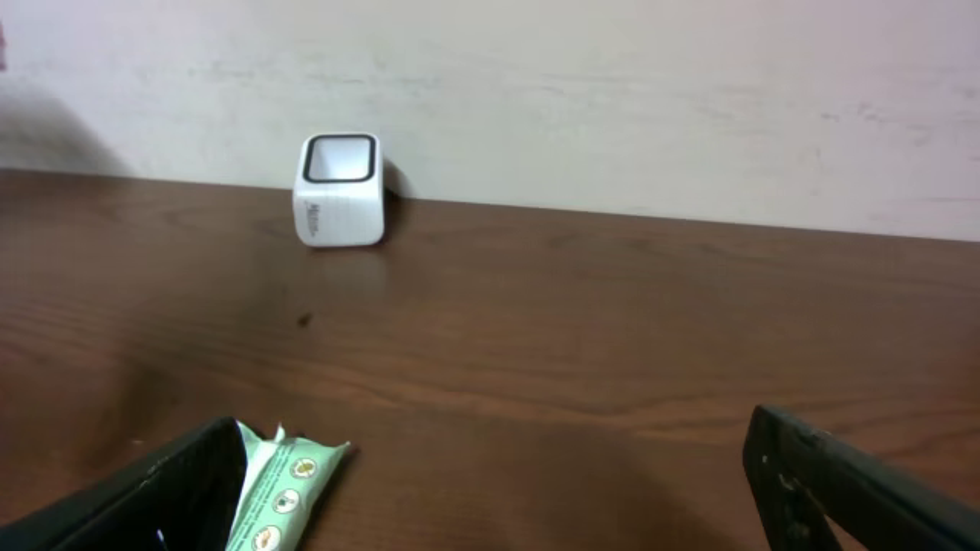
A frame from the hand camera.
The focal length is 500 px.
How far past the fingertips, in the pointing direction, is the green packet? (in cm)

About 11.4 cm

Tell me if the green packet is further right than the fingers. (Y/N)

N

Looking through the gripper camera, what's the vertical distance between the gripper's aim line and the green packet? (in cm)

Down 12.2 cm

